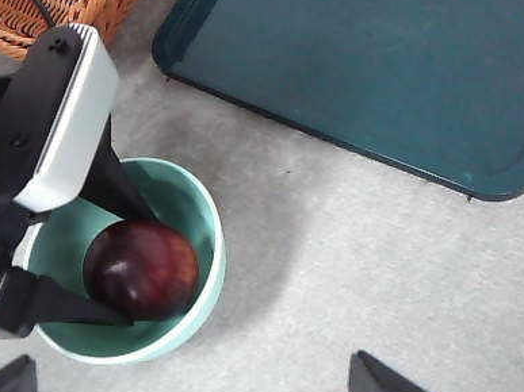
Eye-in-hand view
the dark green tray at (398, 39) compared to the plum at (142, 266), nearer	plum
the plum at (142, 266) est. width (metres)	0.062
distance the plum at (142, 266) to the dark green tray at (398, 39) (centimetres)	21.9
